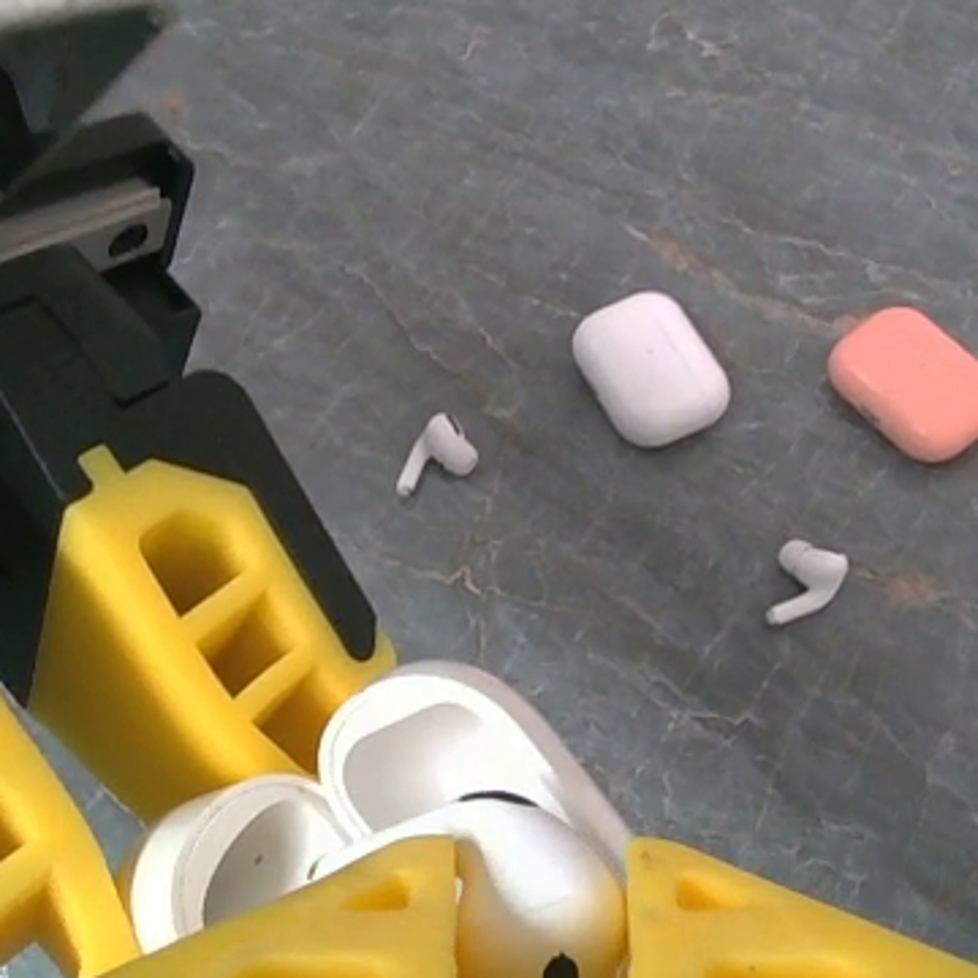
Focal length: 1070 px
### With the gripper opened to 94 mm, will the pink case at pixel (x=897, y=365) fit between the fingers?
yes

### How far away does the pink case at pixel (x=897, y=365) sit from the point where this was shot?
380 mm

